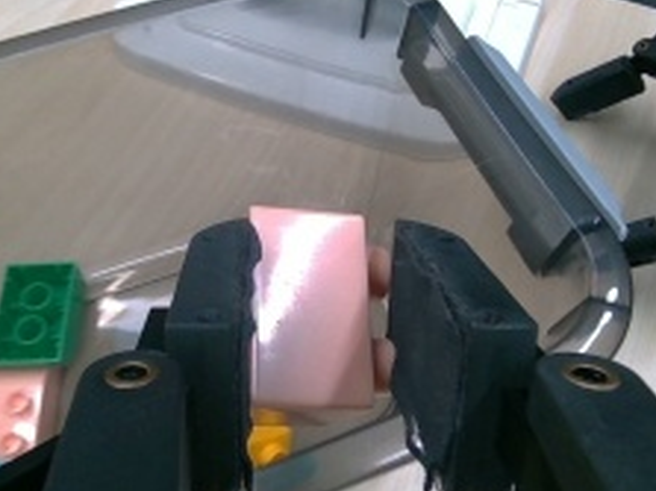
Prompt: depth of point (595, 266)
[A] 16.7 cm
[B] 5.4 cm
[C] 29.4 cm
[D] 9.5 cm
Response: [A] 16.7 cm

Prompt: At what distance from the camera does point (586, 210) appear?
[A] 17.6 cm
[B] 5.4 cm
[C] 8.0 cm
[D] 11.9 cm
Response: [A] 17.6 cm

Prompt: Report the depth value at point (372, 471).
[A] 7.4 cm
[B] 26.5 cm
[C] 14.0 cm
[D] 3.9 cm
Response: [C] 14.0 cm

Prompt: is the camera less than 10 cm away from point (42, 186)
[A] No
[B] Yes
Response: [A] No

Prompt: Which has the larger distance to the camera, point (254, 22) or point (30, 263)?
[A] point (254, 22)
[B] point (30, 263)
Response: [B] point (30, 263)

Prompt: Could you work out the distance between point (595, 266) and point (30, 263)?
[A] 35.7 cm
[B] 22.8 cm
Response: [B] 22.8 cm

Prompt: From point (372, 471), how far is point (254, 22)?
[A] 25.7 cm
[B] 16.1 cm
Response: [B] 16.1 cm

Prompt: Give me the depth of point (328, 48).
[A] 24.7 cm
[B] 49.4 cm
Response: [A] 24.7 cm

